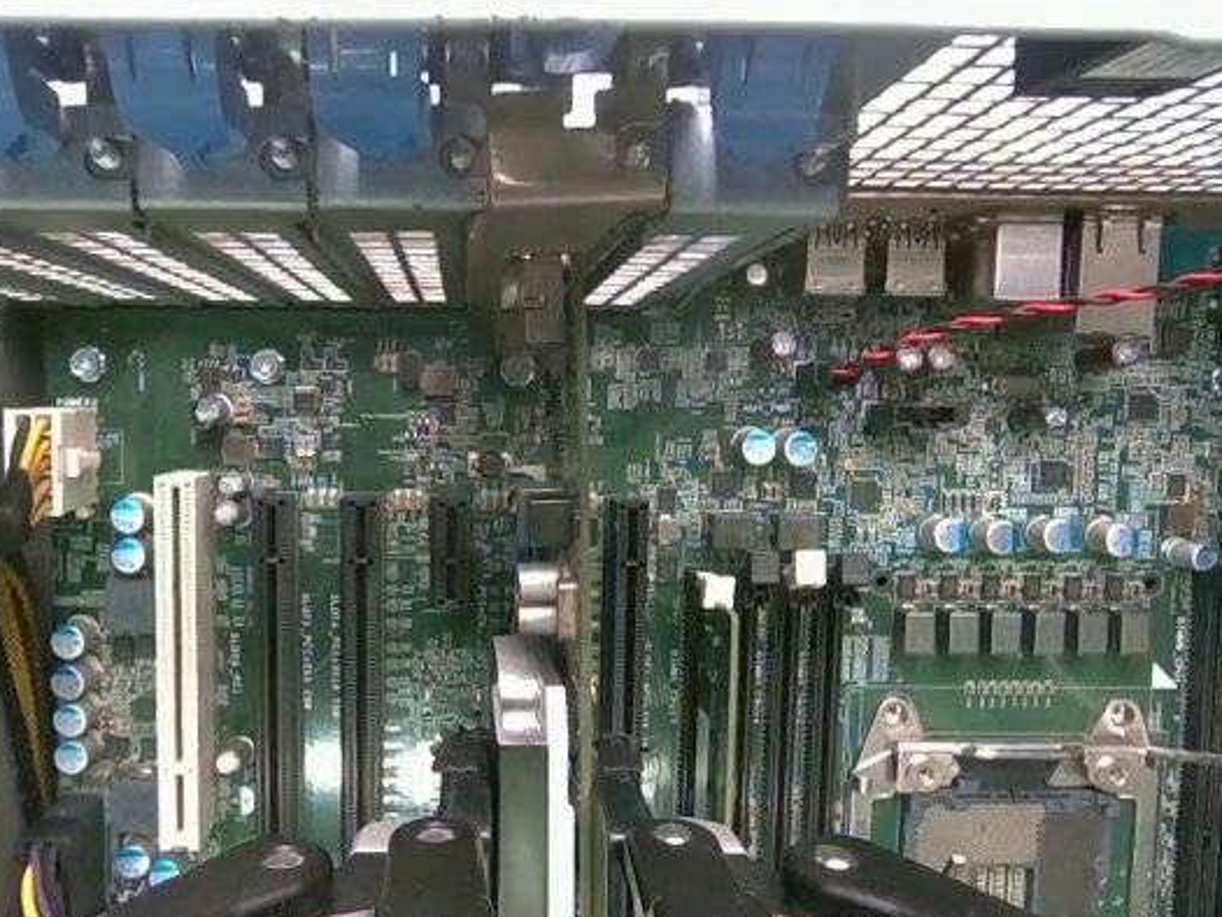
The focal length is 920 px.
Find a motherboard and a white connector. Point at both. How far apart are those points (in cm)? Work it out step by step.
Motherboard: pixel (887, 587), depth ≈ 21.9 cm
White connector: pixel (185, 494), depth ≈ 20.2 cm
Offset in the image plane ≈ 16.5 cm
Depth offset = 21.9 − 20.2 = 1.7 cm
Distance = √(offset in the image plane² + depth offset²) = √(16.5² + 1.7²) = 16.6 cm
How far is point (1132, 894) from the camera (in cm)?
22.4
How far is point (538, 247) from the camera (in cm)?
13.1
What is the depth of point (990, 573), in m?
0.219
